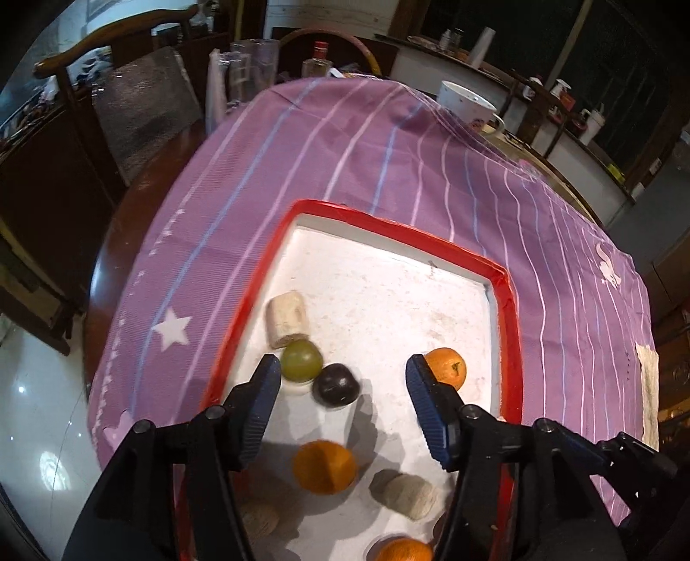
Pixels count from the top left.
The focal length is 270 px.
point (264, 119) camera range	23.4 centimeters.
point (425, 201) depth estimate	25.4 centimeters.
depth to point (398, 430)	15.8 centimeters.
more remote of point (422, 344) and point (169, 344)	Point (422, 344).
point (143, 279) → point (279, 243) length	12.1 centimeters.
